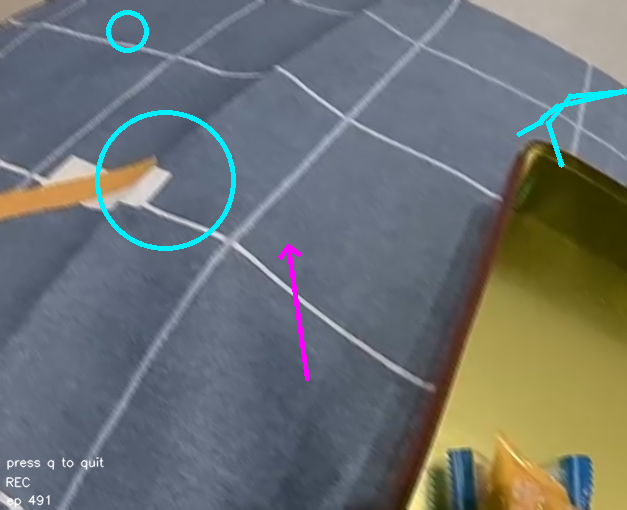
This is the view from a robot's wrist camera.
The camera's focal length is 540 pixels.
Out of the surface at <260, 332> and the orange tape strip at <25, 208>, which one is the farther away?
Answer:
the orange tape strip at <25, 208>
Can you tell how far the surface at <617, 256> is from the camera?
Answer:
0.256 m
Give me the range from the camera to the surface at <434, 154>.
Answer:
0.294 m
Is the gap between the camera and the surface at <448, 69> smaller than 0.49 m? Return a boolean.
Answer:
true
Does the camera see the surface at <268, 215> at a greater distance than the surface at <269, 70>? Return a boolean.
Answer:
false
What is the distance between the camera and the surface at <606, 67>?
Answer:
0.417 m
